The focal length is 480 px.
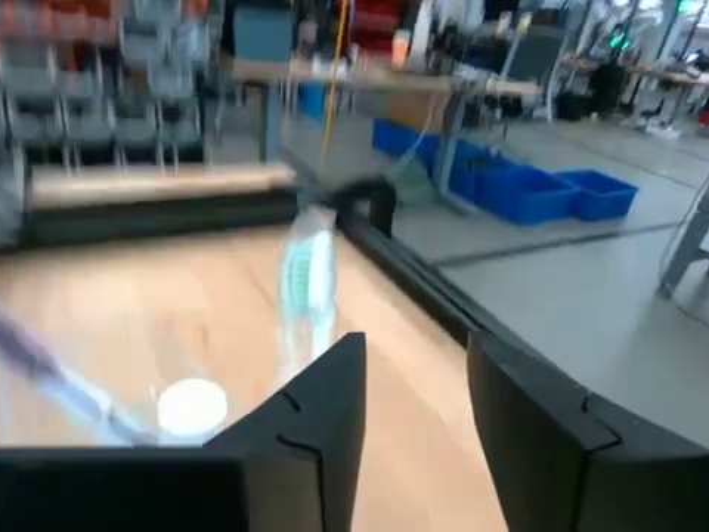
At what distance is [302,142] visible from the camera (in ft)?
11.81

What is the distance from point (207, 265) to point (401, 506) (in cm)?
27.0

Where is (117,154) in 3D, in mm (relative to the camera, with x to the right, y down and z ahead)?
(-917, -432, 1867)

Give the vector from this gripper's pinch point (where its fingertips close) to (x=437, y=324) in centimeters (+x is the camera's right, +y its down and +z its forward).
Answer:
(5.5, 2.9, 28.2)

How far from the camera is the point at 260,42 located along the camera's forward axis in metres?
1.91

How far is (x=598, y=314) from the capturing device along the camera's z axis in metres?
2.09

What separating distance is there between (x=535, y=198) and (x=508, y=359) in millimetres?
2952

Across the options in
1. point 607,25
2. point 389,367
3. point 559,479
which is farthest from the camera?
point 607,25

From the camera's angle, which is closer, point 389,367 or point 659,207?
point 389,367

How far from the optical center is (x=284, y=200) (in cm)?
52.9

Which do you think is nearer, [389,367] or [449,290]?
[389,367]

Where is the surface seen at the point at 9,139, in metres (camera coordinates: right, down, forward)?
(-1.196, -0.438, 1.678)

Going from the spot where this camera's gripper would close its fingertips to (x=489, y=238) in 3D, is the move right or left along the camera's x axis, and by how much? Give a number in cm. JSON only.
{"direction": "right", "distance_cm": 74.2}

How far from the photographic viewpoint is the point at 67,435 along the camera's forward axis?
0.26m

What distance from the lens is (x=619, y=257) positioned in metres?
2.66

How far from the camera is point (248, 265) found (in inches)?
17.02

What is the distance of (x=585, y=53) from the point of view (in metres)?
5.12

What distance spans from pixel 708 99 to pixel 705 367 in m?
4.43

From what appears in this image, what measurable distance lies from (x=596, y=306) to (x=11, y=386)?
2277 millimetres

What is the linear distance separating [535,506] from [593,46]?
6.12 meters

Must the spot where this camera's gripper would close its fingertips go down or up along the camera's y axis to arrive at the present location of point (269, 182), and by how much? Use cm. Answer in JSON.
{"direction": "up", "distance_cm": 11.7}

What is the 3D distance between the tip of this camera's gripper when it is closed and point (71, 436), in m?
0.23

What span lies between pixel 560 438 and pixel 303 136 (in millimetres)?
3821

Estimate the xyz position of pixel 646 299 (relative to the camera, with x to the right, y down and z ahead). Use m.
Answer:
(1.426, 0.163, 2.267)

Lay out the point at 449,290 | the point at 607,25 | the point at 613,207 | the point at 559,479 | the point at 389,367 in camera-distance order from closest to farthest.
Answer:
the point at 559,479 < the point at 389,367 < the point at 449,290 < the point at 613,207 < the point at 607,25

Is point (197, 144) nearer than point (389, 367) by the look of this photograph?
No

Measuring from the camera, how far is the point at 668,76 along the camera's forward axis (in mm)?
4980
